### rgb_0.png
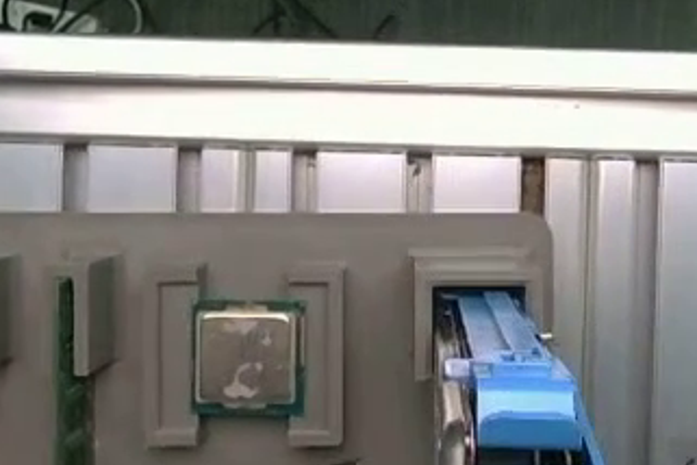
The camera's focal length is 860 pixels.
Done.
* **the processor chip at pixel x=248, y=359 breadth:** 3.5 centimetres
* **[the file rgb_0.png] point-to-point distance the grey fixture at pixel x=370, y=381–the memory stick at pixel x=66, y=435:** 9.7 centimetres
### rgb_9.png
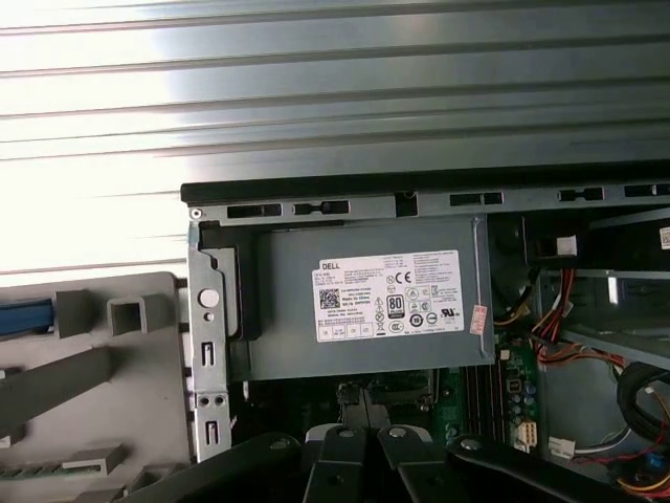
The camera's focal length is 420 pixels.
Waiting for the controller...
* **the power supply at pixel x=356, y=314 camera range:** 21.5 centimetres
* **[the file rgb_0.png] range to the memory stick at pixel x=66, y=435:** 26.7 centimetres
